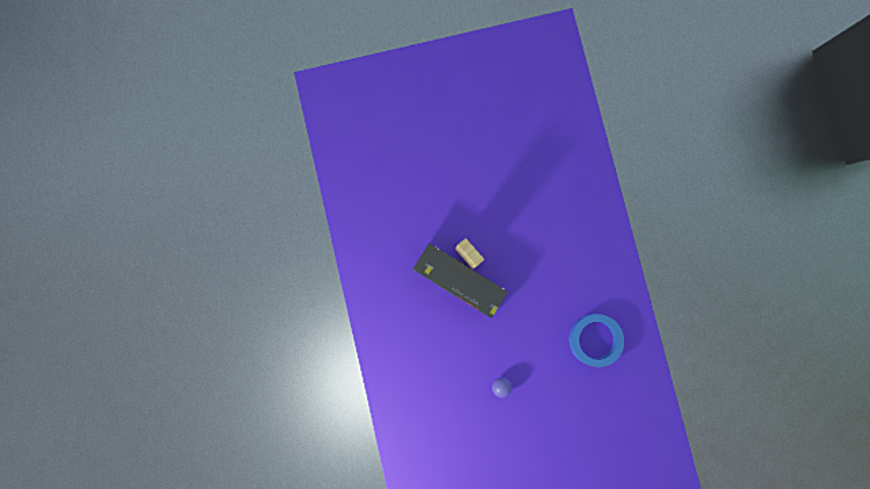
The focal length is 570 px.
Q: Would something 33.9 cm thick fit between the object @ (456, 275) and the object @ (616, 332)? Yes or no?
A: no
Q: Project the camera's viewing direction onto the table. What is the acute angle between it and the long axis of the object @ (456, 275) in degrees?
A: around 57 deg
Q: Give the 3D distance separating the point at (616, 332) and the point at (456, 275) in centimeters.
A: around 34.4 cm
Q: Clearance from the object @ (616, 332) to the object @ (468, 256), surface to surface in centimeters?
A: around 23.1 cm
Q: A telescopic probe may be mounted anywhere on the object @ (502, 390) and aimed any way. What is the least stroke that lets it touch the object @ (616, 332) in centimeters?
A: around 14.2 cm
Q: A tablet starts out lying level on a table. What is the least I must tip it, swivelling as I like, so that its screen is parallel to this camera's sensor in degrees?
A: around 5 deg
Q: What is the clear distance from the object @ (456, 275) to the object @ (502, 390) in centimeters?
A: around 12.0 cm
